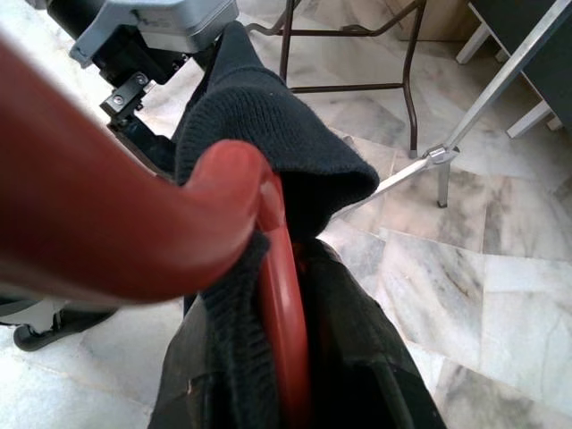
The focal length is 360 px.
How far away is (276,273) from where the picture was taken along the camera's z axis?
0.06 metres

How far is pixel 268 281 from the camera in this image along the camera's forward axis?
0.06 meters

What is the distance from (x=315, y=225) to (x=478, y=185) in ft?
4.31

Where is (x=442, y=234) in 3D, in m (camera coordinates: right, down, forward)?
(0.483, 0.079, 1.098)

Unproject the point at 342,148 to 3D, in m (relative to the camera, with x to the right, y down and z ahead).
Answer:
(0.013, -0.014, 0.082)

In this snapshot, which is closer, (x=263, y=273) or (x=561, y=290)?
(x=263, y=273)

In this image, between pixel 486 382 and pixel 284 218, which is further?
pixel 486 382

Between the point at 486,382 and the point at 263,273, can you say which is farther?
the point at 486,382

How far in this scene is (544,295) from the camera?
3.541 feet

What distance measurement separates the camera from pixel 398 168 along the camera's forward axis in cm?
117.7

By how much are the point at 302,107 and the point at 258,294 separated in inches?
1.78

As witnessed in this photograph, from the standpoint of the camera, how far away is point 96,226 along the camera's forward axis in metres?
0.05

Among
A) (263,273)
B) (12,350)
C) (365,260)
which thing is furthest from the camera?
(365,260)

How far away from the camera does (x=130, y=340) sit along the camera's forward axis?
0.77 meters

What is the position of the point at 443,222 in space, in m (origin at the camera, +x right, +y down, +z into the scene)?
(0.496, 0.041, 1.121)

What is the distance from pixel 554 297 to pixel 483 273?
0.24 metres

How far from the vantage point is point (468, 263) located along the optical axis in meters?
1.07

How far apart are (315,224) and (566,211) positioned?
5.035ft

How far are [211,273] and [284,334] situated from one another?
17mm

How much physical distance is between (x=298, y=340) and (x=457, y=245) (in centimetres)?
115.8

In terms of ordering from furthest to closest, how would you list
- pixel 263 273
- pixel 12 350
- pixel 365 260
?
pixel 365 260 > pixel 12 350 > pixel 263 273

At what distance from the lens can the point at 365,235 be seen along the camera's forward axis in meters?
1.03

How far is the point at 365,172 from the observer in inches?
3.27
